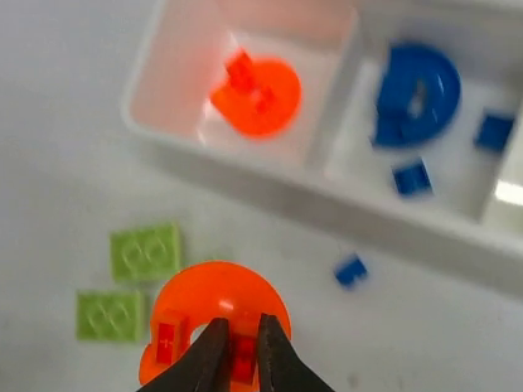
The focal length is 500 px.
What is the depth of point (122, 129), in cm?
33.3
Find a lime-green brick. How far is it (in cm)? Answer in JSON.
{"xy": [144, 253], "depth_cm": 29.4}
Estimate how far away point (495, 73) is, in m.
0.240
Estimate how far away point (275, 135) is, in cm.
28.9
